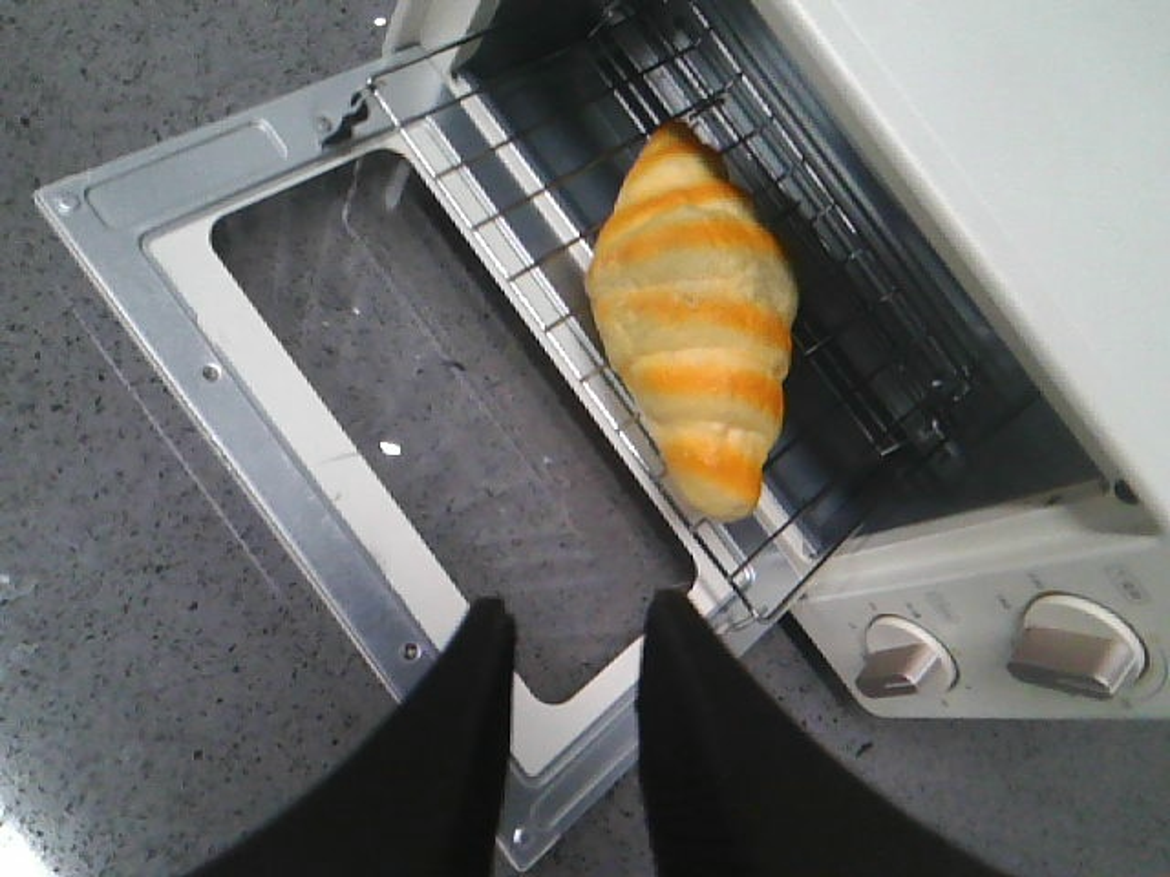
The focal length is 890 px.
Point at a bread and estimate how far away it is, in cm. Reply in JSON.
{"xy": [688, 282], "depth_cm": 30.1}
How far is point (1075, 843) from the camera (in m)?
0.458
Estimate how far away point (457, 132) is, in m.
0.378
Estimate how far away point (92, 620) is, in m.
0.300
